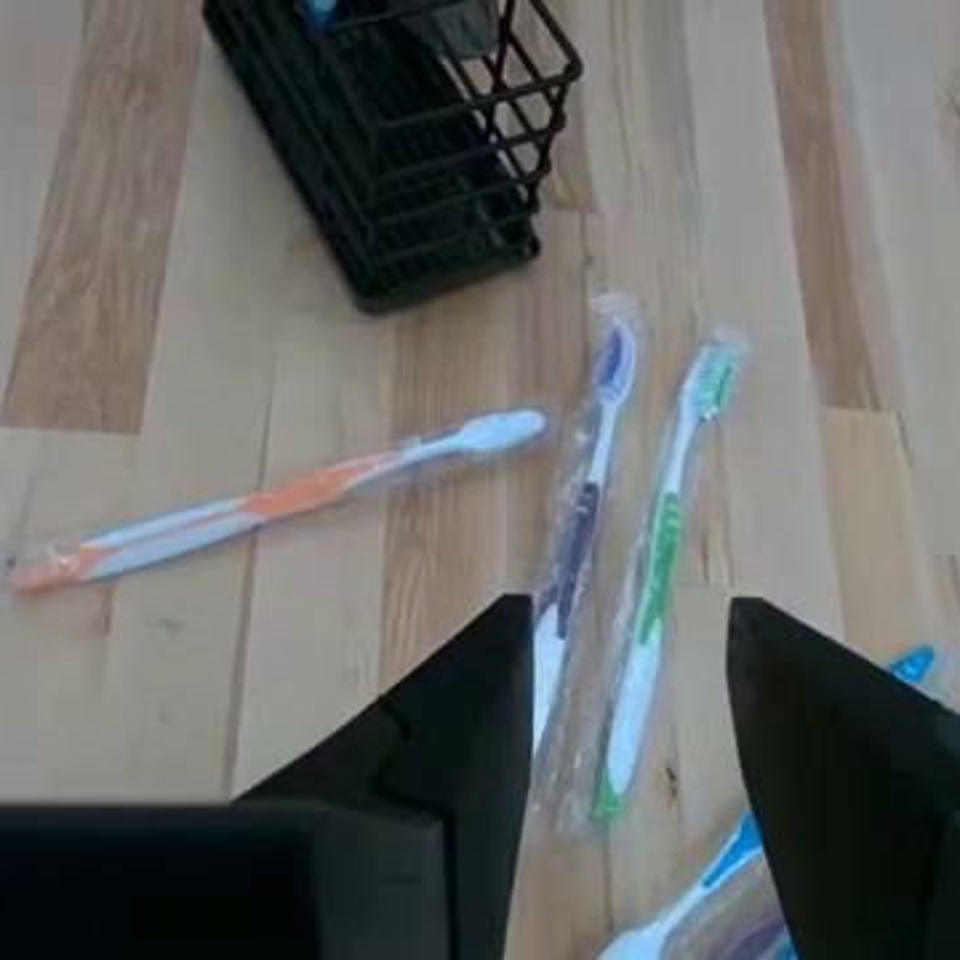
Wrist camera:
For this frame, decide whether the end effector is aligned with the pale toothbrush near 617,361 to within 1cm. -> No.
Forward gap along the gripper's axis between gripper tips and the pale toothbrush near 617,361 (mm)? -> I'd say 242mm.
